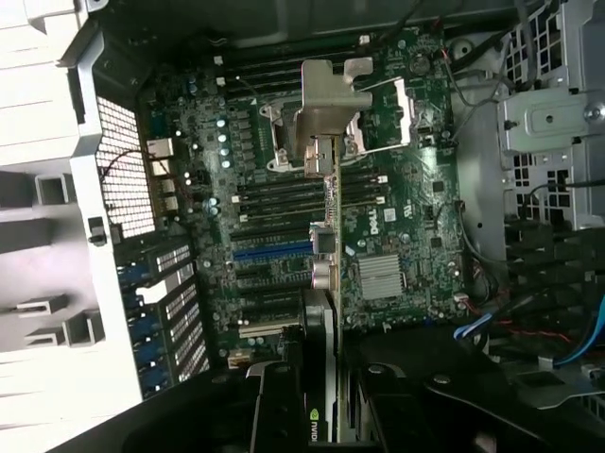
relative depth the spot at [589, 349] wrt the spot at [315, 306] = 16.6 centimetres
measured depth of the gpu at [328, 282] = 15.7 centimetres
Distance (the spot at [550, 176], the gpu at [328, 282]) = 28.9 centimetres
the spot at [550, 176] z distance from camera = 33.6 centimetres
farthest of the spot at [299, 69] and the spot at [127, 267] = the spot at [299, 69]
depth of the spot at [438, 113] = 37.9 centimetres
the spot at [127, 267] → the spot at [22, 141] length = 25.1 centimetres
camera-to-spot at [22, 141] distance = 40.5 centimetres
